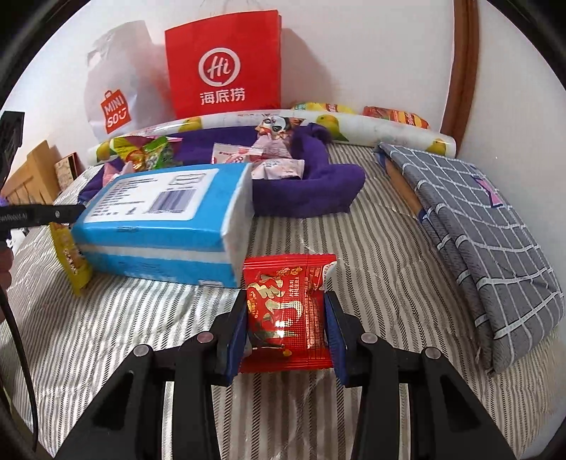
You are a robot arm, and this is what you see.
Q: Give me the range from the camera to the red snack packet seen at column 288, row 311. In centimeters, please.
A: About 9.7 centimeters from the camera.
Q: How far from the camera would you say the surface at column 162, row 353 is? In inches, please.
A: Around 2.7 inches.
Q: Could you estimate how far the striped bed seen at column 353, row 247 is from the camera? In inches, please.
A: 7.3 inches from the camera.
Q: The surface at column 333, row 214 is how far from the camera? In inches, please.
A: The surface at column 333, row 214 sits about 8.6 inches away.
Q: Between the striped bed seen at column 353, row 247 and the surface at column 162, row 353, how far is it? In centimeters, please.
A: They're about 16.4 centimeters apart.
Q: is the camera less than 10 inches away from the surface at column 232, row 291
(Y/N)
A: Y
